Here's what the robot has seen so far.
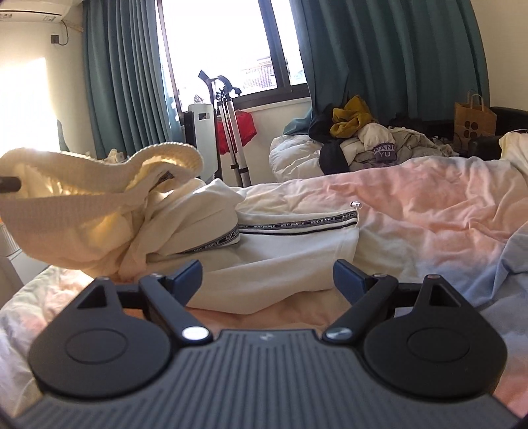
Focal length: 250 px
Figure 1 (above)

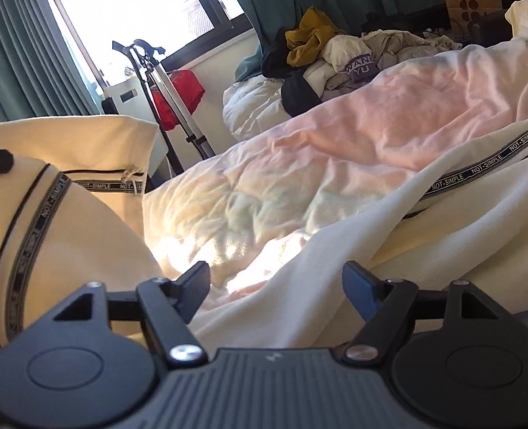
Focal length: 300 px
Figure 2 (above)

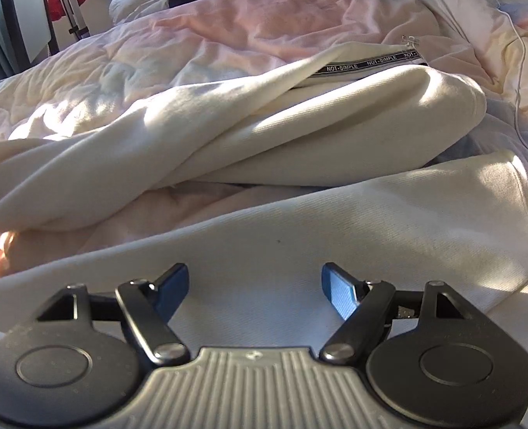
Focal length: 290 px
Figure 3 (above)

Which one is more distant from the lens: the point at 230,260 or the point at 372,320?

the point at 230,260

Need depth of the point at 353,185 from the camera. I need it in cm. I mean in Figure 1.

48.0 centimeters

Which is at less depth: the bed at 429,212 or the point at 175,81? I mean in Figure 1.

the bed at 429,212

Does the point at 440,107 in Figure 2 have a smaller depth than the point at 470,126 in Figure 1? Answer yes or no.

yes

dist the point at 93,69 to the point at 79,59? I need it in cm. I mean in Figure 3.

5.8 centimeters

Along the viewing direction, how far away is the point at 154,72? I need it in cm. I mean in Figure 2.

115.5 centimeters

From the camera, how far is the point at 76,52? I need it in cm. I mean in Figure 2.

133.5 centimeters

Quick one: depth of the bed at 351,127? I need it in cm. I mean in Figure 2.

40.0 centimeters

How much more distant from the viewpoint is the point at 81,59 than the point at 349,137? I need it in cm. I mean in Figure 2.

97.2 centimeters

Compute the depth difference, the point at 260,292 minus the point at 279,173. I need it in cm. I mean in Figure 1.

-81.1 centimeters

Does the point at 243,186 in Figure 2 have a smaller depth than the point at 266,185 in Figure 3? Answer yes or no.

no

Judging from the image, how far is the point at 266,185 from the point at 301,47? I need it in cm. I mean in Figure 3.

21.6 centimeters

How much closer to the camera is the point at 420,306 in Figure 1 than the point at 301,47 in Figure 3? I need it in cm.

25.4 centimeters

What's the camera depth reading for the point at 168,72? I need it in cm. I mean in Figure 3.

31.9 centimeters

